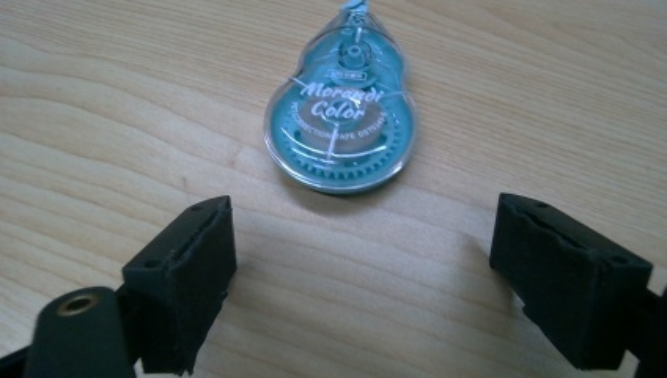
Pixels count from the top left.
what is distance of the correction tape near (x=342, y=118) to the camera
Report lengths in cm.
10.8 cm

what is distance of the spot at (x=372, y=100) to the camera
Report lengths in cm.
11.1 cm

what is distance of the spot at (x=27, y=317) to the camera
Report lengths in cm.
9.6 cm

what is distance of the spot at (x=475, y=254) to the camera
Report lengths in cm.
10.3 cm

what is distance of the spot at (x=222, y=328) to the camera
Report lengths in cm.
9.4 cm

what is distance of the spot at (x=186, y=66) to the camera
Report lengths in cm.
14.4 cm

